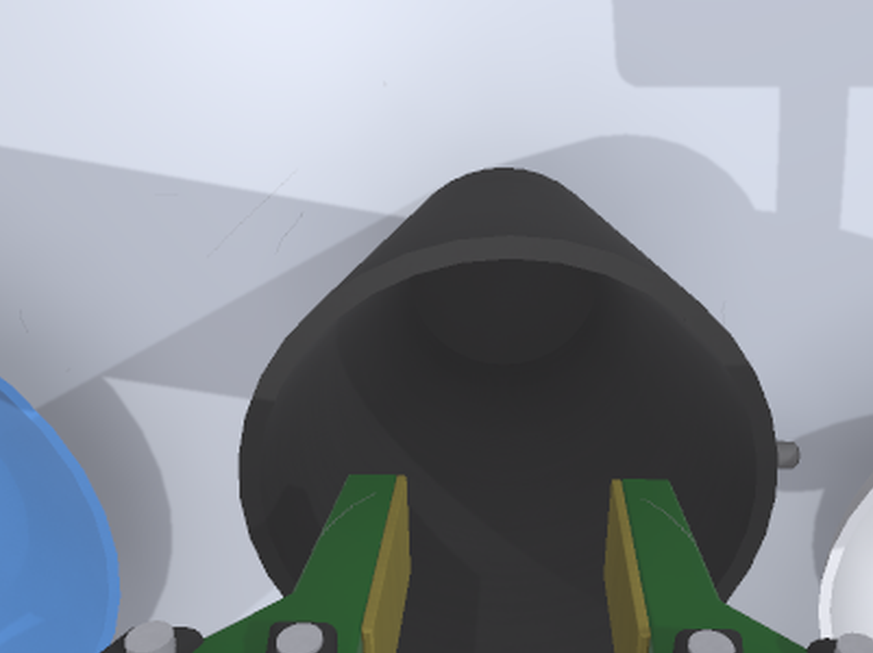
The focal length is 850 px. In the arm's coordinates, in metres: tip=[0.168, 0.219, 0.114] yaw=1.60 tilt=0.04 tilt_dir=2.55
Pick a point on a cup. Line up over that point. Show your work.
Cup: pixel (508, 429)
Going straight down, the gripper lands at: (503, 292)
Offset right in the picture ≈ 0.001 m
Offset up in the picture ≈ -0.023 m
Picture right, in the arm's axes = (cos(yaw), sin(yaw)) = (cos(1.60), sin(1.60)) = (-0.029, 1.000)
Picture up, in the arm's axes = (-sin(yaw), cos(yaw)) = (-1.000, -0.029)
Move = offset right * picture right + offset up * picture up = 0.001 * (-0.029, 1.000) + (-0.023) * (-1.000, -0.029) = (0.023, 0.002) m
Target = tip + move = (0.168, 0.219) + (0.023, 0.002) = (0.191, 0.221) m
Distance to move = sqrt(0.023^2 + 0.002^2) = 0.023 m
Lined up before moving (within 0.02 m)? 0.023 >= 0.02, so no
